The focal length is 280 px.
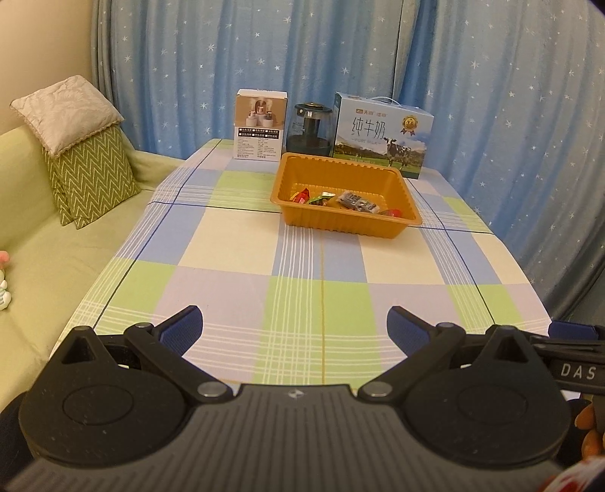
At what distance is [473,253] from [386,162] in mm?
375

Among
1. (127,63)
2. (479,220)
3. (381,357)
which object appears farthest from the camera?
(127,63)

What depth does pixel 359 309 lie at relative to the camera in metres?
0.39

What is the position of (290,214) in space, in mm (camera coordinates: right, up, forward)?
(-8, 44, 503)

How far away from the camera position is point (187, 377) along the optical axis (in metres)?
0.06

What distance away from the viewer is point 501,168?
82.8cm

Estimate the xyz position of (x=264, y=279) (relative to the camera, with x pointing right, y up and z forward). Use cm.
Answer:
(-4.6, -6.0, 41.4)

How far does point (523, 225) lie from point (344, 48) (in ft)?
3.48

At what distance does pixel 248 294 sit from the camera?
1.272 ft

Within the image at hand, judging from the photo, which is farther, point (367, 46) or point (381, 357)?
point (367, 46)

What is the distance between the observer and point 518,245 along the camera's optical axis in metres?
1.01

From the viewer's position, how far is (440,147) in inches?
35.42

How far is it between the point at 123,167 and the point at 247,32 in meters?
0.81

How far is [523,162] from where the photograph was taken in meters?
0.80

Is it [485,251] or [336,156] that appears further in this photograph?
[336,156]

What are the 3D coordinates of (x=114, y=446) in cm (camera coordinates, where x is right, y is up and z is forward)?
(-3.5, -4.0, 3.5)

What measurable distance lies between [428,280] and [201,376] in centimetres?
45.9

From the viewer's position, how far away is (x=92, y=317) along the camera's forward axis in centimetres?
30.5

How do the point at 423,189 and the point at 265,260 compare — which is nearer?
the point at 265,260

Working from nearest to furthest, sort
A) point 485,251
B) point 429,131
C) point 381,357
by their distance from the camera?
point 381,357 → point 485,251 → point 429,131

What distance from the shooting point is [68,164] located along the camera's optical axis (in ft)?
2.79

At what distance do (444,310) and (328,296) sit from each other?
188 millimetres

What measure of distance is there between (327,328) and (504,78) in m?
1.01
